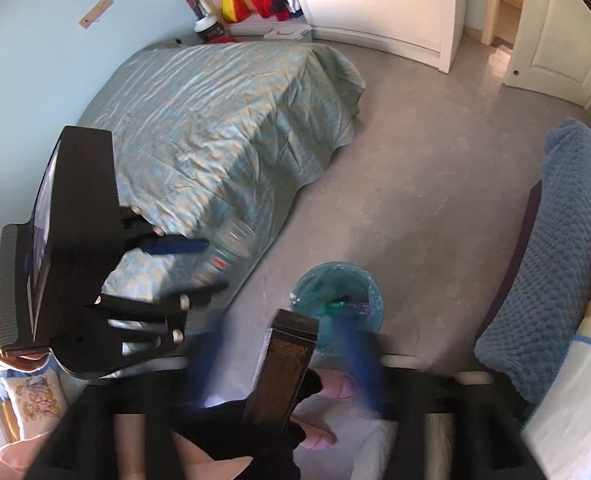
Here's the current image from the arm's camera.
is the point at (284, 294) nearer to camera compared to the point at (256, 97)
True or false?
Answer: False
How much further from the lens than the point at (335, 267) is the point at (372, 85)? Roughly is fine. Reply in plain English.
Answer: How much farther the point at (372, 85) is than the point at (335, 267) from the camera: 35 centimetres.
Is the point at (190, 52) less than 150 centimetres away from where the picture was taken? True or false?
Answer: True
